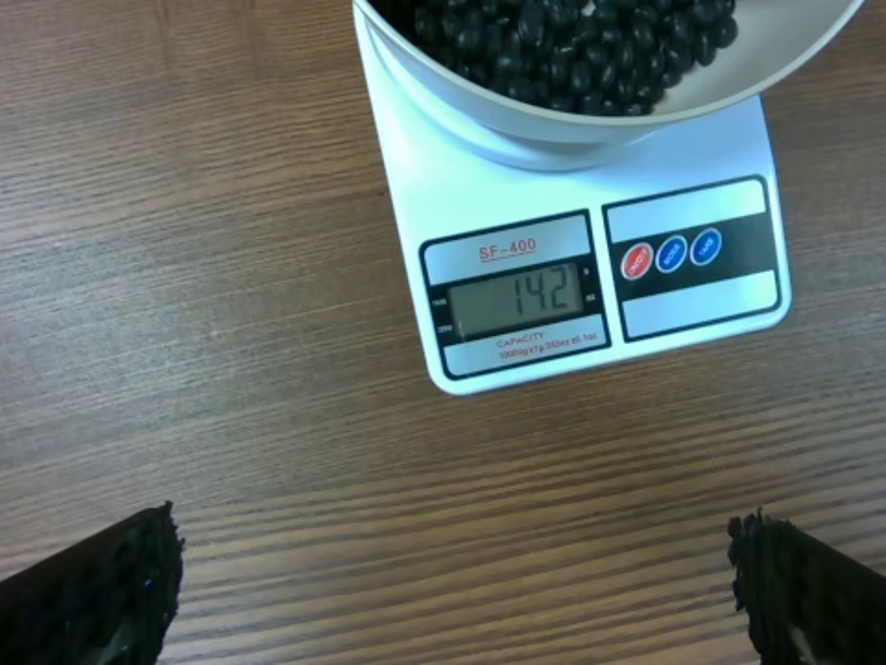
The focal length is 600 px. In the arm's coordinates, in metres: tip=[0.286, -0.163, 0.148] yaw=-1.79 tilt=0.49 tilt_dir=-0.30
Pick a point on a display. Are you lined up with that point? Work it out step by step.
Display: at (530, 296)
Where the gripper would land: (454, 424)
Gap right in the image ≈ 0.029 m
Gap up in the image ≈ 0.053 m
Image right, in the arm's axes = (cos(yaw), sin(yaw)) = (cos(-1.79), sin(-1.79)) = (-0.217, -0.976)
Image up, in the arm's axes = (-sin(yaw), cos(yaw)) = (0.976, -0.217)
Move = gap right * image right + gap up * image up = 0.029 * (-0.217, -0.976) + 0.053 * (0.976, -0.217) = (0.045, -0.040) m
Goal = tip + move = (0.286, -0.163) + (0.045, -0.040) = (0.331, -0.203) m
Length of the move = sqrt(0.045^2 + (-0.040)^2) = 0.060 m
Lined up (within 0.02 m)? 0.060 >= 0.02, so no
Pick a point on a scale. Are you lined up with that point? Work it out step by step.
Scale: at (600, 265)
Where the gripper would land: (454, 424)
Gap right in the image ≈ 0.057 m
Gap up in the image ≈ 0.065 m
Image right, in the arm's axes = (cos(yaw), sin(yaw)) = (cos(-1.79), sin(-1.79)) = (-0.217, -0.976)
Image up, in the arm's axes = (-sin(yaw), cos(yaw)) = (0.976, -0.217)
Move = gap right * image right + gap up * image up = 0.057 * (-0.217, -0.976) + 0.065 * (0.976, -0.217) = (0.051, -0.070) m
Goal = tip + move = (0.286, -0.163) + (0.051, -0.070) = (0.337, -0.233) m
Length of the move = sqrt(0.051^2 + (-0.070)^2) = 0.087 m
Lined up (within 0.02 m)? 0.087 >= 0.02, so no
